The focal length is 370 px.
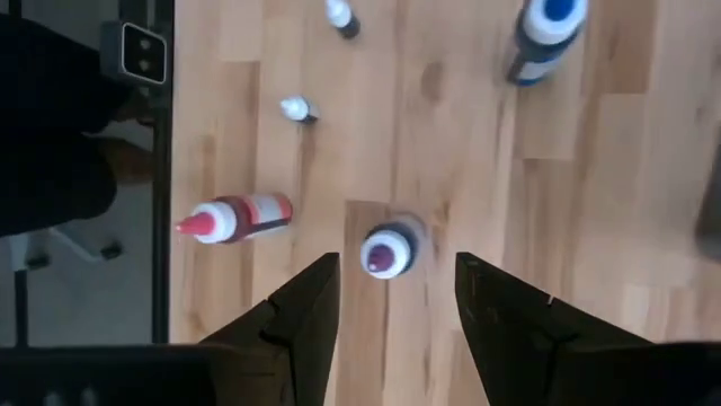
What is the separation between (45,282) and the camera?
1.58 m

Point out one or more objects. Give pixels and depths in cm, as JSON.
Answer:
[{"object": "purple-capped bottle", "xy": [389, 252], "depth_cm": 20.7}]

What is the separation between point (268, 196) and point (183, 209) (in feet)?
0.37

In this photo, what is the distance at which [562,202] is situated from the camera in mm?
275

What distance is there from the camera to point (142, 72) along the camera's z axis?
319 mm

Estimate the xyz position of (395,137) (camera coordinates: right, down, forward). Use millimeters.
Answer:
(24, -56, 304)

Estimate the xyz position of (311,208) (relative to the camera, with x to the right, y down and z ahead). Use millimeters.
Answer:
(-49, 3, 325)

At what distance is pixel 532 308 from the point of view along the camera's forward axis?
0.07 m

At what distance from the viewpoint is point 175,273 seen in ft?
1.19

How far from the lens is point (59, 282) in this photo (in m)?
1.56

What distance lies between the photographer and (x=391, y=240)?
21.0cm

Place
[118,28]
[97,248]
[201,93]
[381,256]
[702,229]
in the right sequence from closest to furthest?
[381,256]
[702,229]
[118,28]
[201,93]
[97,248]

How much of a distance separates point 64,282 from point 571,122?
1974 mm

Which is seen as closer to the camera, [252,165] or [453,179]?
[453,179]

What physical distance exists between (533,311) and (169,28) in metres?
0.40

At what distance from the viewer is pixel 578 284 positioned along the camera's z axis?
271 mm

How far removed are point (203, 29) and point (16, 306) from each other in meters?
2.01

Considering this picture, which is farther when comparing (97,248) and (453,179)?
(97,248)
